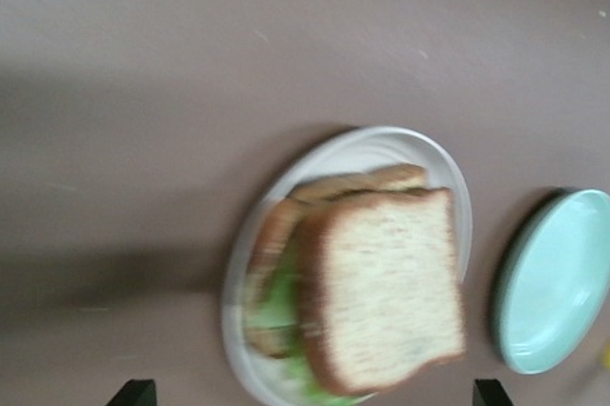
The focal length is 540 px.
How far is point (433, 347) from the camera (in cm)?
32.9
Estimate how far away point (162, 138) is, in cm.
27.1
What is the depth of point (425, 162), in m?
0.373
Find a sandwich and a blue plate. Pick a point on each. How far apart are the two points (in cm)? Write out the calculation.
Sandwich: at (353, 300), depth ≈ 29.0 cm
Blue plate: at (559, 268), depth ≈ 57.4 cm
Offset across the image ≈ 22.4 cm
Depth offset = 57.4 - 29.0 = 28.4 cm
Distance = sqrt(offset across the image^2 + depth offset^2) = sqrt(22.4^2 + 28.4^2) = 36.2 cm
